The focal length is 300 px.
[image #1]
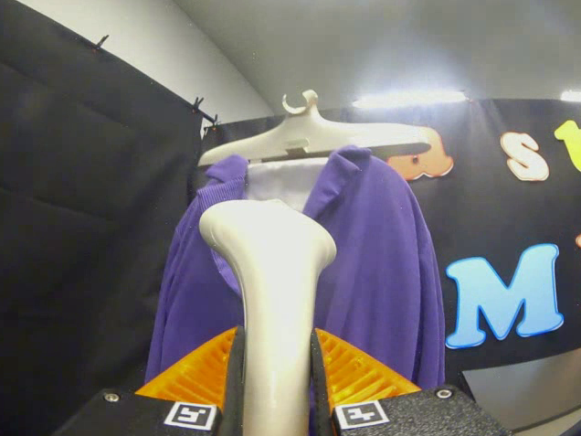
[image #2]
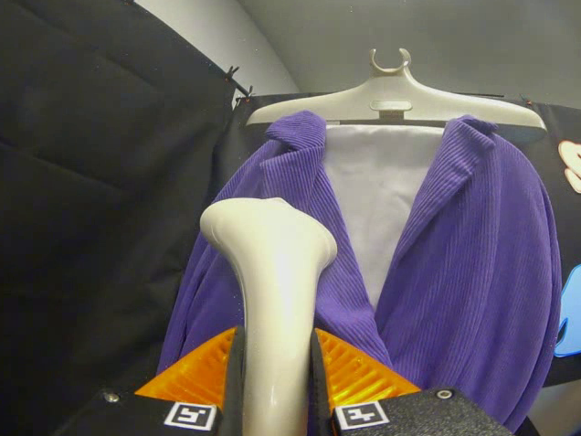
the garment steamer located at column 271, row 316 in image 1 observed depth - 5.3in
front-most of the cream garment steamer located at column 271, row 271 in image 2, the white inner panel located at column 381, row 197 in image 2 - the cream garment steamer
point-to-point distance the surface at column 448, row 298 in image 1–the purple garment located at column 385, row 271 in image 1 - 22.3in
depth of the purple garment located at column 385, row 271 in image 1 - 12.1in
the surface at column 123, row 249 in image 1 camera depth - 33.2in
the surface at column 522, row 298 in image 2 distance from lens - 6.8in
